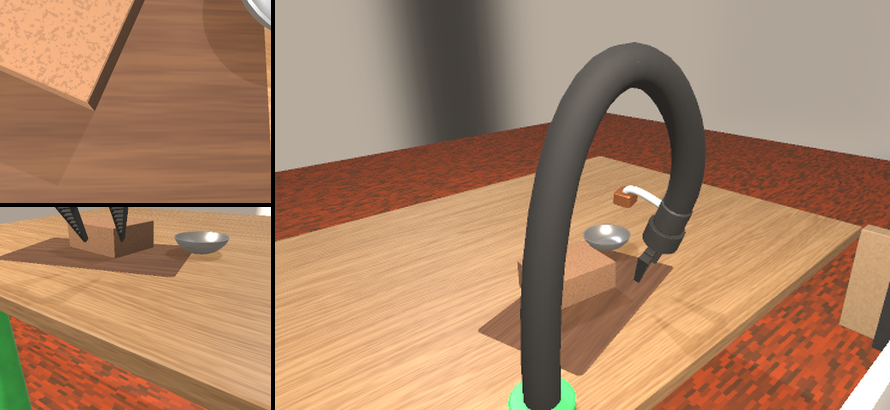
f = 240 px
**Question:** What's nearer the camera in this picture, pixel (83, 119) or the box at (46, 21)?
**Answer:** the box at (46, 21)

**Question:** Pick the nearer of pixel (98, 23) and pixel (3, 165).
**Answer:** pixel (98, 23)

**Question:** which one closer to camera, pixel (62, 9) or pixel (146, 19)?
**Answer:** pixel (62, 9)

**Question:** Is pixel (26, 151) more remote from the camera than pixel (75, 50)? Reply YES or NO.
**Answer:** YES

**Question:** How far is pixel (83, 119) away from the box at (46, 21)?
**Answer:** roughly 7.5 cm

